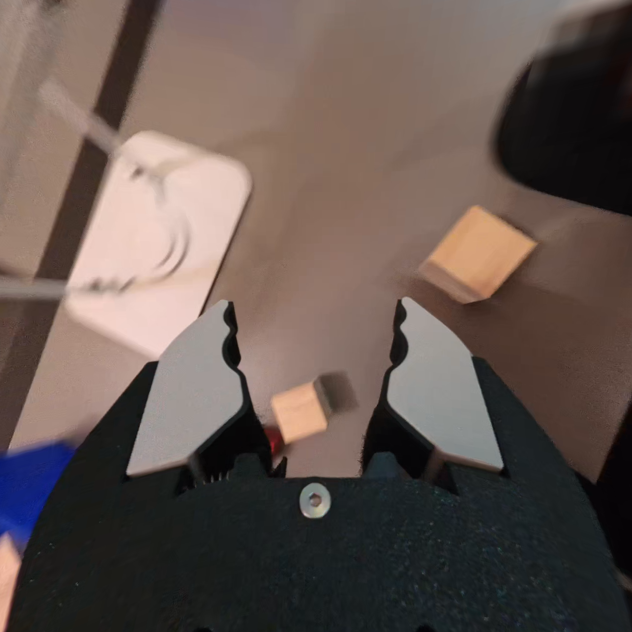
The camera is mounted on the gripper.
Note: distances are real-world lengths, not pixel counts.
- measured distance the point at <32, 412> to the point at <27, 66>: 36.0 centimeters.
- depth excess of the point at <180, 197> over the point at <27, 66>: 15.7 centimeters.
- spatial distance the point at <180, 197> to the point at <134, 146>: 8.7 centimeters.
